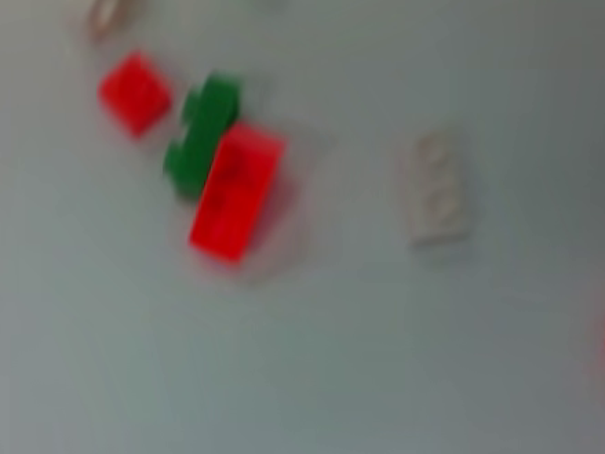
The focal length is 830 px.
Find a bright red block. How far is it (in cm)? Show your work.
Pixel: (248, 153)
Edges: (212, 253), (257, 130)
Span in pixels = sqrt((257 - 212)**2 + (253 - 130)**2) = 131 px
Real span ~ 3.7 cm
Distance from the camera = focal length * real span / span in pixels = 830 * 3.7 / 131 = 23.4 cm
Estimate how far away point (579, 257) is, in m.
0.245
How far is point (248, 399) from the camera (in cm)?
24.0
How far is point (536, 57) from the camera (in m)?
0.251
